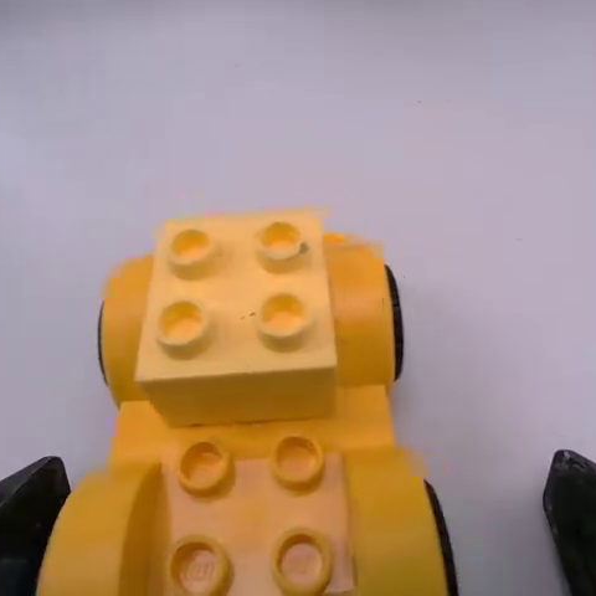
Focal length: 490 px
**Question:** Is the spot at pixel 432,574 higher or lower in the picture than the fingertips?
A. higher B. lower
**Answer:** B

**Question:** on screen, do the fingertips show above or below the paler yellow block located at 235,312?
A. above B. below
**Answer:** B

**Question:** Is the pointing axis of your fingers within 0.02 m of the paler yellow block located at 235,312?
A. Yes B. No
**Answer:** B

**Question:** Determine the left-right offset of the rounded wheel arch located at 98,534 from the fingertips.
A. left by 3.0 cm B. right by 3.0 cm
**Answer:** A

